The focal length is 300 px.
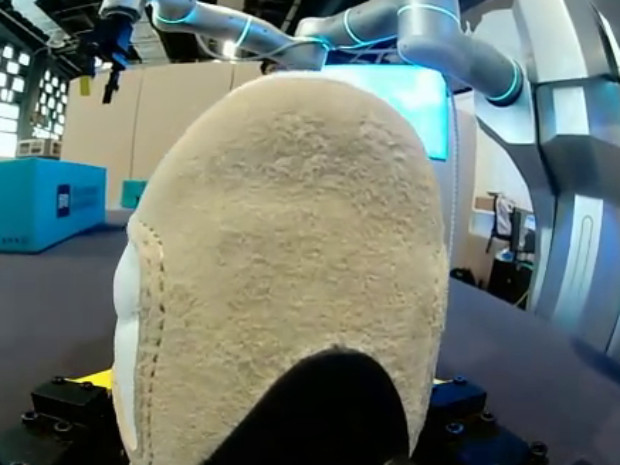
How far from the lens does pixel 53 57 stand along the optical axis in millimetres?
3492

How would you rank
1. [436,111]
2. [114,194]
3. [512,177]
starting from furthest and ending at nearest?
[512,177]
[114,194]
[436,111]

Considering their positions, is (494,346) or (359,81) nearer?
(494,346)

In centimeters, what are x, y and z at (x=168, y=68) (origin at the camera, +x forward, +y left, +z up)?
(201.8, 110.6, 139.1)

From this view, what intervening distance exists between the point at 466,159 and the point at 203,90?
2512mm

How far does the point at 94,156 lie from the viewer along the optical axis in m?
2.02

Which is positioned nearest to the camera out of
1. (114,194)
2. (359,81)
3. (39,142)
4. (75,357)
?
(75,357)

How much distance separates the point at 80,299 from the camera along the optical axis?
203 millimetres

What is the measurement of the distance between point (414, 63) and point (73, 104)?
2.88 metres

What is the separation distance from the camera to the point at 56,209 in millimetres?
351

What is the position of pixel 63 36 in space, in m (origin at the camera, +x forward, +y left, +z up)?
(3.327, 4.453, 3.997)

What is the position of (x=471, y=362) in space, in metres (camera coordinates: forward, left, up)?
(0.189, -0.127, -0.094)

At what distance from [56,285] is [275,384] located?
302 millimetres

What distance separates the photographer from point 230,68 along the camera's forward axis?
2.09 meters

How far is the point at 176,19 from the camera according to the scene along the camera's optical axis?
1.715 ft

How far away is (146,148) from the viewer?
208.2cm

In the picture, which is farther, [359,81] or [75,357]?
[359,81]

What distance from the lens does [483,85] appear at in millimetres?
490

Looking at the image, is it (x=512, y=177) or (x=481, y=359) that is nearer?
(x=481, y=359)

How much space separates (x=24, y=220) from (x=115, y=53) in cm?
38.2

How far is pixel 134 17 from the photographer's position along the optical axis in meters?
0.42

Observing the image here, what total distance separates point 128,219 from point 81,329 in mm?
655
